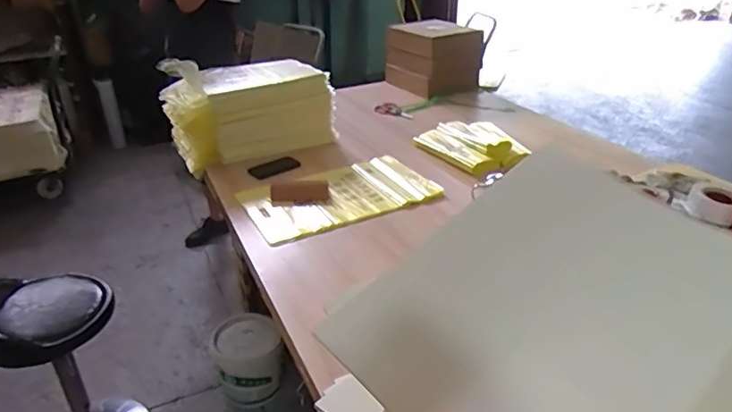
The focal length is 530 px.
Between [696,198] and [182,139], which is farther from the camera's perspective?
[182,139]

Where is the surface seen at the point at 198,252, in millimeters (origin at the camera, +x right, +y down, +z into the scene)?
(-857, 237, 2660)

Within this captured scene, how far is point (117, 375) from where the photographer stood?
1987mm

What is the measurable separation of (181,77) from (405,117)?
0.87 metres

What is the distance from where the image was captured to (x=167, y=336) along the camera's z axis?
2.06 meters

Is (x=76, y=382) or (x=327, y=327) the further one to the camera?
(x=76, y=382)

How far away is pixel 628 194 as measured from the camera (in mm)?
629

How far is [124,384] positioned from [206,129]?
1084 millimetres

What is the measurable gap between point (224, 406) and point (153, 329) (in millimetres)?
489

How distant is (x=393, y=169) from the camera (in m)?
1.61

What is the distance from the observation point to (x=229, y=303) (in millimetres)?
2281

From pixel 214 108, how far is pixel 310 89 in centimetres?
32.6

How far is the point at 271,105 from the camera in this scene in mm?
1633

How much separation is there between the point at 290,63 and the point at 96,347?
1.39 meters

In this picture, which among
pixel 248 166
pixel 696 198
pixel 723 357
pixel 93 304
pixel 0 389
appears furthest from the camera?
pixel 0 389

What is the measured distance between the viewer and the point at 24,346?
4.455ft

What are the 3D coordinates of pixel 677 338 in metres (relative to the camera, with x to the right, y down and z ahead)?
(0.281, 0.120, 0.494)

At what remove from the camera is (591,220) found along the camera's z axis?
23.51 inches

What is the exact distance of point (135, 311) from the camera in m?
2.20

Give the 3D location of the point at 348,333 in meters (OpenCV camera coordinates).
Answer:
(-0.018, 0.121, 0.498)

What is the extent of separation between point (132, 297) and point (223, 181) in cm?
91.9

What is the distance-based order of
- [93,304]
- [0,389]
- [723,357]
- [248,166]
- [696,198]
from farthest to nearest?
[0,389] > [248,166] > [93,304] > [696,198] > [723,357]

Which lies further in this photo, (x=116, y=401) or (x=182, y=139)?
(x=116, y=401)
